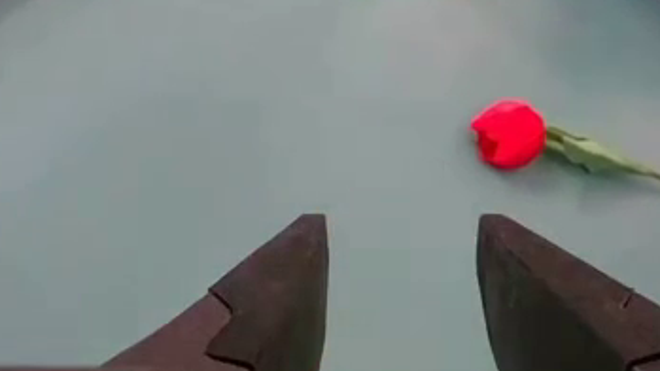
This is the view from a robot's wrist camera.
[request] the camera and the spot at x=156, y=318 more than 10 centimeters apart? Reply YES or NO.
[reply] YES
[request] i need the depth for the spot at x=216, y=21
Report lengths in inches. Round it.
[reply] Approx. 14 inches
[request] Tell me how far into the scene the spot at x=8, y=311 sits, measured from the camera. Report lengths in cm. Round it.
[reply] Approx. 24 centimeters
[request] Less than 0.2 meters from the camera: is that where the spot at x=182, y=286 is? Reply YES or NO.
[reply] NO
